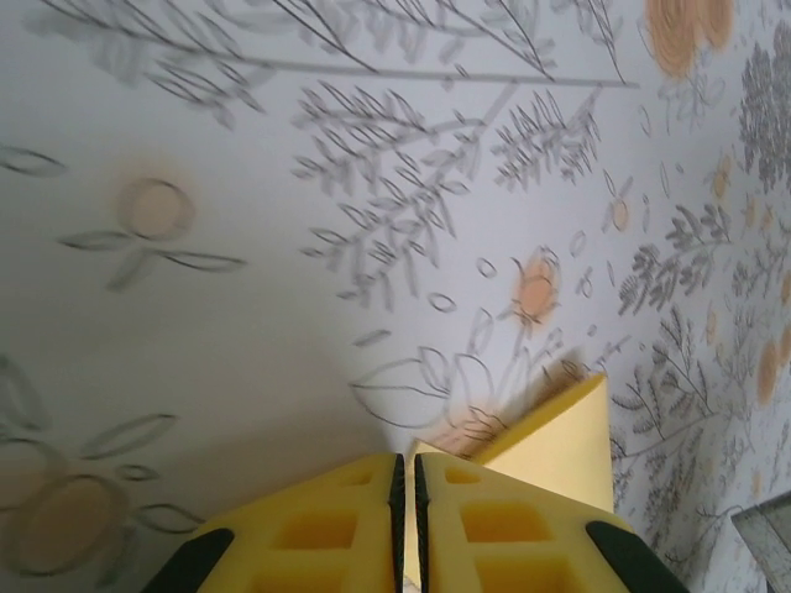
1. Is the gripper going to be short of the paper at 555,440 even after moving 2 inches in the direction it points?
no
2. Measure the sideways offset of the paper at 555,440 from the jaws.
right by 1.5 inches
